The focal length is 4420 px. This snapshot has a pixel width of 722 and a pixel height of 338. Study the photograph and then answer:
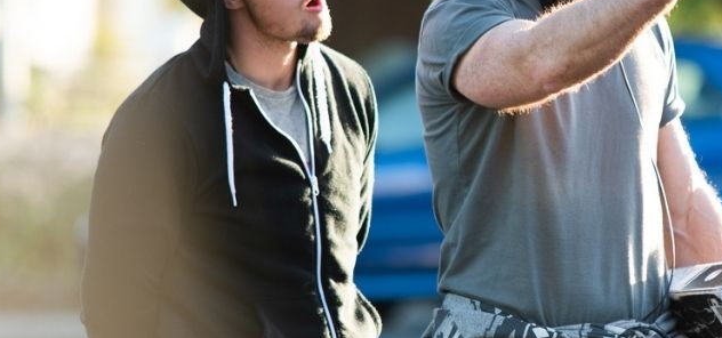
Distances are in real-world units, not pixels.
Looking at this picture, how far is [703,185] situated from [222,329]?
1.12 m

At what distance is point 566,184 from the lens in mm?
7419

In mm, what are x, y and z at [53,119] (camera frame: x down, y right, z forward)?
(-730, -4515, 64985)

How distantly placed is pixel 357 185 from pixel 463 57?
96 cm

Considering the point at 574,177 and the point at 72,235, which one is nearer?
the point at 574,177

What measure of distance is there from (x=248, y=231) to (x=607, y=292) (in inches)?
24.4

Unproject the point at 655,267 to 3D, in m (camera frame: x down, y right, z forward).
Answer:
(0.17, 0.51, 7.72)

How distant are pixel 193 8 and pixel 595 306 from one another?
2.97 ft

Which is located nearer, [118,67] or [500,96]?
[500,96]

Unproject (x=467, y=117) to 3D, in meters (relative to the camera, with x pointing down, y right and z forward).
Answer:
(-0.09, 0.18, 7.40)

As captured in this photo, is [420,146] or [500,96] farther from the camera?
[420,146]

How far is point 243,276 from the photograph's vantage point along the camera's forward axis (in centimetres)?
745

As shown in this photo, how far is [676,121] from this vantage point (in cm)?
811

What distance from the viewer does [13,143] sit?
161 ft

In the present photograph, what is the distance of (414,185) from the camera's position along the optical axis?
918 inches

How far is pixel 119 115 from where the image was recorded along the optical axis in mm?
7516

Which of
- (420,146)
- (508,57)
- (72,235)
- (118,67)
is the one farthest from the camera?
(118,67)

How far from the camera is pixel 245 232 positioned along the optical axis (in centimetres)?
745

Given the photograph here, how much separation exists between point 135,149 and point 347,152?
678mm

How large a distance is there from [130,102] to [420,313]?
19113 millimetres

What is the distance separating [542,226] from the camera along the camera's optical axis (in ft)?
24.3

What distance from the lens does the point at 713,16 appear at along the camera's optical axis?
52376 mm

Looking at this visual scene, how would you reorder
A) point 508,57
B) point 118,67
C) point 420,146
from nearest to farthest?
point 508,57
point 420,146
point 118,67
